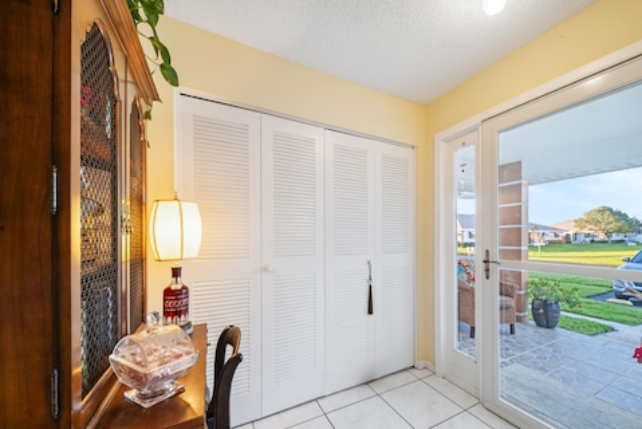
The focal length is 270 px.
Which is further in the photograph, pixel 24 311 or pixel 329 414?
pixel 329 414

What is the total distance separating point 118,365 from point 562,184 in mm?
2281

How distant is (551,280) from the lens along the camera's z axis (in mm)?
1547

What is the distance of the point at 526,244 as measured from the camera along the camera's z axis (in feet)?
5.55

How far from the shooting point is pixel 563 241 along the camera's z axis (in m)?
1.50

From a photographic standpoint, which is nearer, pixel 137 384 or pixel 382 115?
pixel 137 384

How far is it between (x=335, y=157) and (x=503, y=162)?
4.20 feet

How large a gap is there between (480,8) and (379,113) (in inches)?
40.2

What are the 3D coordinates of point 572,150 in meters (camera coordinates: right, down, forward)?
(1.57, -0.39, 1.50)

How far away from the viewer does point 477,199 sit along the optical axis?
2.00 metres

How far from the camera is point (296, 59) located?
2135 millimetres

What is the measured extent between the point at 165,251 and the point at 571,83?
2.45 metres

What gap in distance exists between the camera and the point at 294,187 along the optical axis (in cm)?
210

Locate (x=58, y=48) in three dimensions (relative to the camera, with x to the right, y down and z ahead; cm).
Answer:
(-50, -32, 64)

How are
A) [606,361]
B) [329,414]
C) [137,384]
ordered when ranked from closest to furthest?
[137,384], [606,361], [329,414]

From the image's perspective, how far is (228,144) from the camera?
1.96m

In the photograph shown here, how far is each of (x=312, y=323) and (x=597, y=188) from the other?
2057 mm

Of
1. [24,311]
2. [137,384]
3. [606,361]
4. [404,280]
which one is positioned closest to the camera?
[24,311]

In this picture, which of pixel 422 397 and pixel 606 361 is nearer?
pixel 606 361

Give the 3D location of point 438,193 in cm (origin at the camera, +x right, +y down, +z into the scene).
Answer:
(112, -17, 237)

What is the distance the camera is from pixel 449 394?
1931 millimetres

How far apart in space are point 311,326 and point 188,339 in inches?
52.1

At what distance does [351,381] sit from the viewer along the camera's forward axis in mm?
2136
